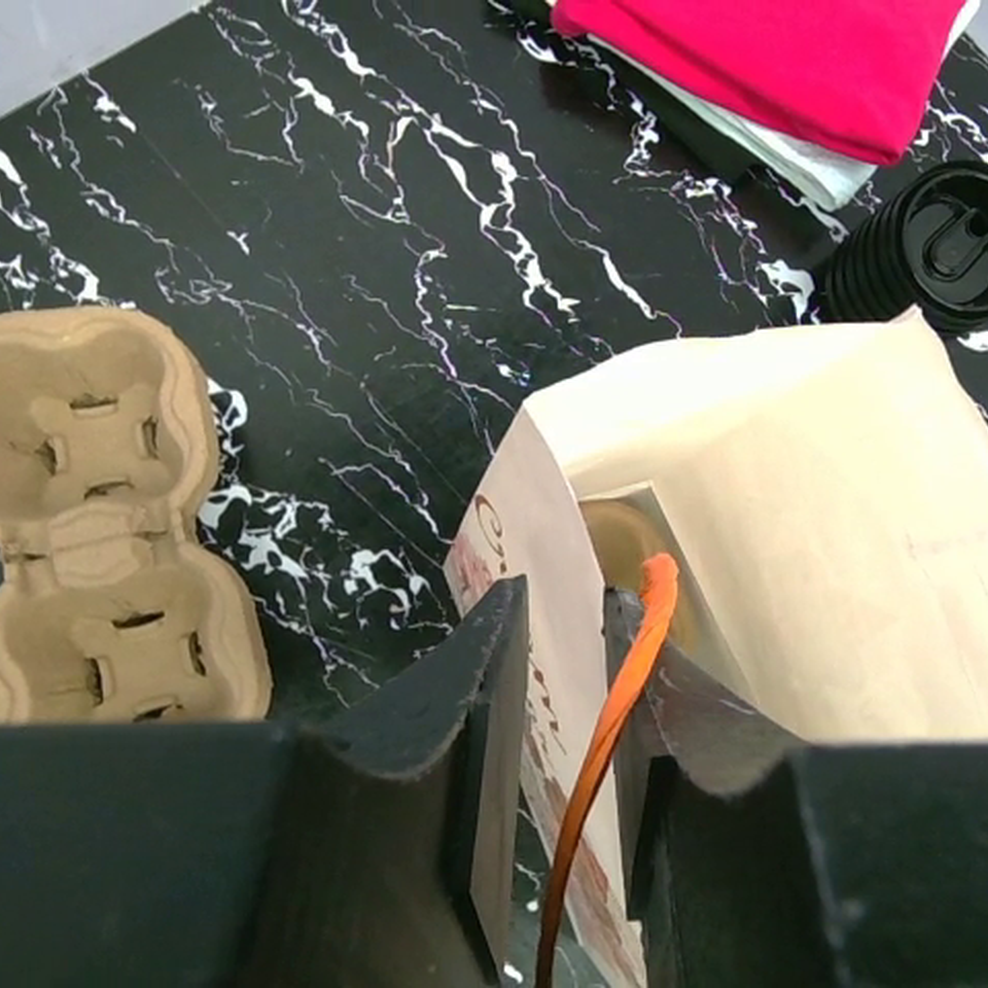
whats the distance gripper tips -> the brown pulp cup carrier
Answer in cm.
33.9cm

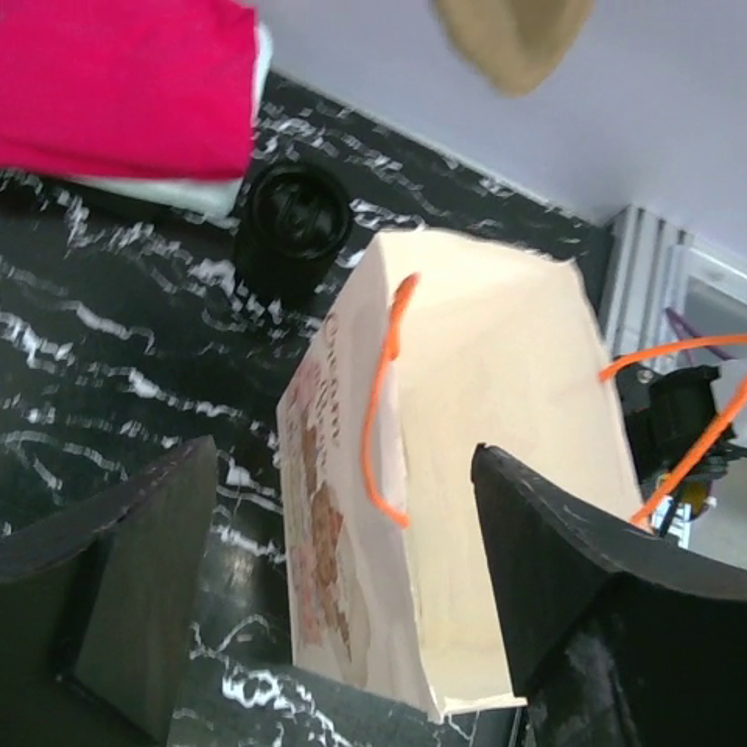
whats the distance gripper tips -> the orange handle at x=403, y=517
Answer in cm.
9.7cm

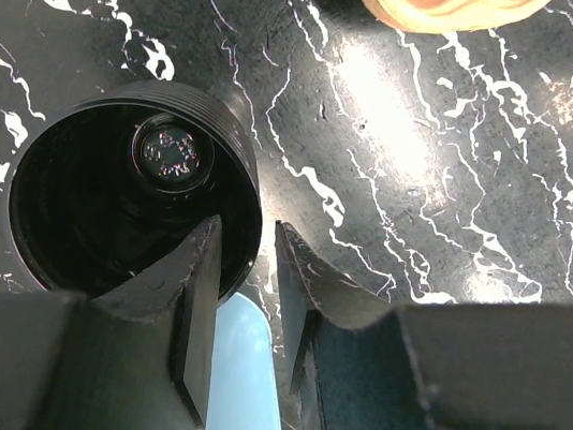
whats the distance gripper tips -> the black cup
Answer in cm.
12.5cm

